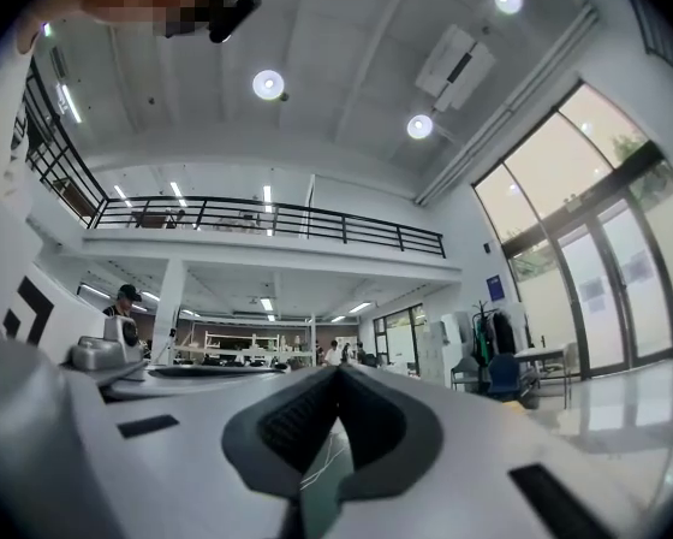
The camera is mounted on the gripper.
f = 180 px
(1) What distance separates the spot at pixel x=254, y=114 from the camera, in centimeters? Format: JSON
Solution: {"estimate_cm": 323.8}
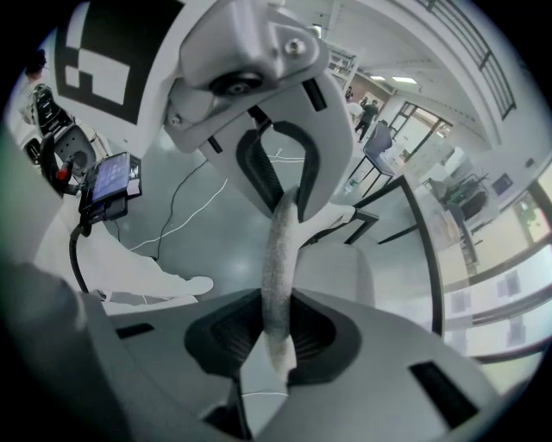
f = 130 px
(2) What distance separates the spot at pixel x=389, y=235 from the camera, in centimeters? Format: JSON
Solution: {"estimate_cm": 126.9}
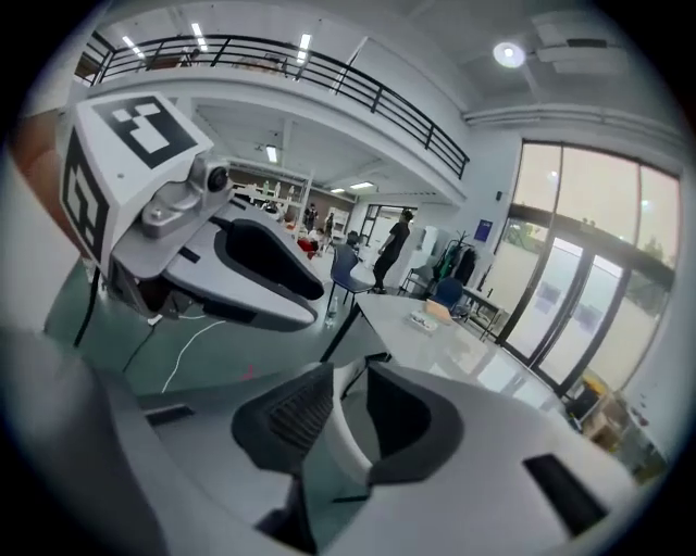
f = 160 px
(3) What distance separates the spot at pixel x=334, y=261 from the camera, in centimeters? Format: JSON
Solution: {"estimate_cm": 186.7}
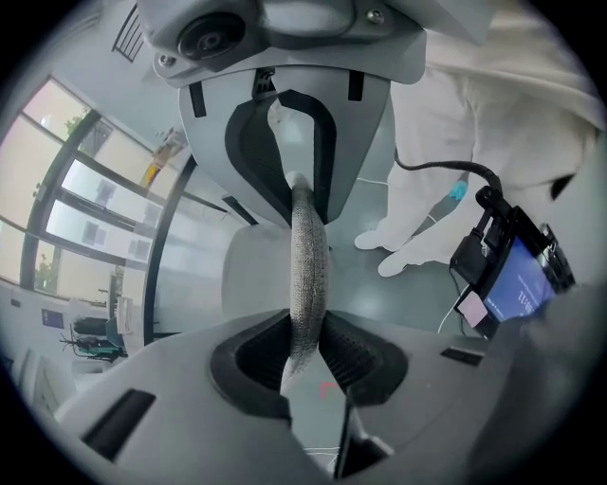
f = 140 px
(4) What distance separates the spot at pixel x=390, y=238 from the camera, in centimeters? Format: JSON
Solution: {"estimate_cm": 61.7}
